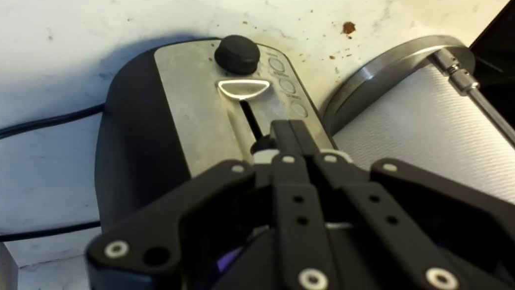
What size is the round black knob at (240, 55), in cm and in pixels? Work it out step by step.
Physical size ~ 2.7 cm
Opposite edges: (216, 49), (258, 60)
Apparent size = sqrt((258 - 216)**2 + (60 - 49)**2) = 43 px
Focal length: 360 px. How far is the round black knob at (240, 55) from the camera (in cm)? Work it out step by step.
Distance = focal length * physical size / apparent size = 360 * 2.7 / 43 = 22.6 cm
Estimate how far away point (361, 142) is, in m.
0.366
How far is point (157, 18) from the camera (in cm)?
24.1
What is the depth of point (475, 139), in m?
0.301
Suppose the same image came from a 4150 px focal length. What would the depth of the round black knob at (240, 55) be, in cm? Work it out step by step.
Distance = focal length * physical size / apparent size = 4150 * 2.7 / 43 = 260.6 cm
